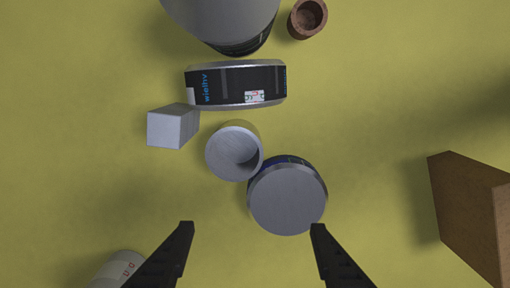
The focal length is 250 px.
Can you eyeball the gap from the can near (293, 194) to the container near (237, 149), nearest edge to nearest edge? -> 0.7 cm
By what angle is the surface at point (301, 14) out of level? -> 0 degrees
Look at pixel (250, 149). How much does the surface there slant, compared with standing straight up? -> 90 degrees
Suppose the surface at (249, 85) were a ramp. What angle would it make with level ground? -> 16 degrees
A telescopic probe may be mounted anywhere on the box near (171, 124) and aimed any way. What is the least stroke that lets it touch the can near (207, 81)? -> 0.5 cm
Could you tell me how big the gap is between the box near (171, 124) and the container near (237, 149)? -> 1.7 cm
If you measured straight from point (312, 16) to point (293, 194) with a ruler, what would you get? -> 17.1 cm
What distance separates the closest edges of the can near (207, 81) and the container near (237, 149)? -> 1.8 cm
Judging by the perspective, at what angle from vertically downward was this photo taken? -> 15 degrees
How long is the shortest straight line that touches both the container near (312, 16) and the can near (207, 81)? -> 2.8 cm
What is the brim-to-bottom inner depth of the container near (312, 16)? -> 2.6 cm
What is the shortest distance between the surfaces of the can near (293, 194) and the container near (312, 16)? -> 11.7 cm
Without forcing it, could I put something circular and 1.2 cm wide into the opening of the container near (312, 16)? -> Yep
